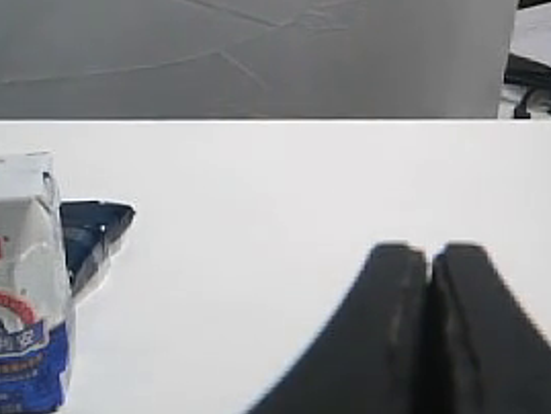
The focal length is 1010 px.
Question: Is the surface at (504, 60) less than 0.7 m away from where the picture was taken?
Answer: No.

Question: Estimate the distance between the camera and the surface at (54, 128). [meters] A rough figure will do. Digits only.
Answer: 0.72

Question: how far apart the surface at (492, 140) and the surface at (377, 234)
[meters] A rough figure will do. Digits only.
Answer: 0.15

